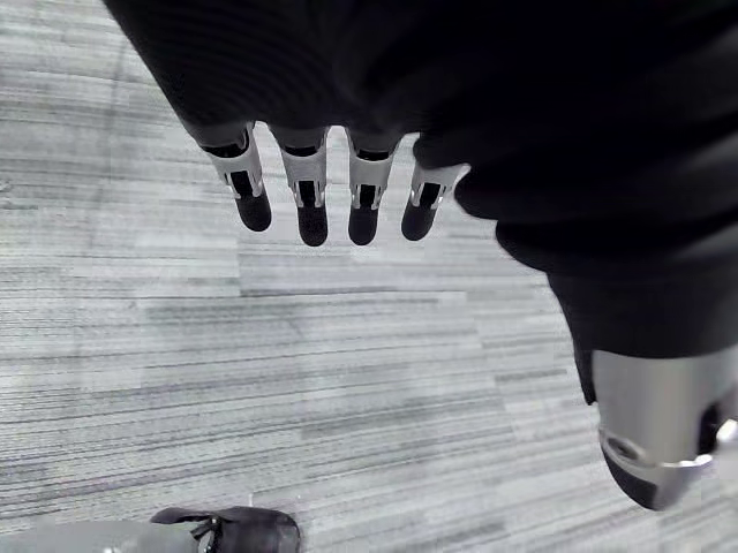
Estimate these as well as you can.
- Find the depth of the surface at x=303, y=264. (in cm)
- About 63.9 centimeters.
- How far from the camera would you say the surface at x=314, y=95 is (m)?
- About 0.070 meters.
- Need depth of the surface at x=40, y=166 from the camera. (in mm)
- About 579 millimeters.
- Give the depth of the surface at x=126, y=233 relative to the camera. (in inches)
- About 22.5 inches.
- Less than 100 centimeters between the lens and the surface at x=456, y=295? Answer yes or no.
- Yes.
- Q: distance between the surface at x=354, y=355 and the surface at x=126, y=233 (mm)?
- About 425 millimeters.
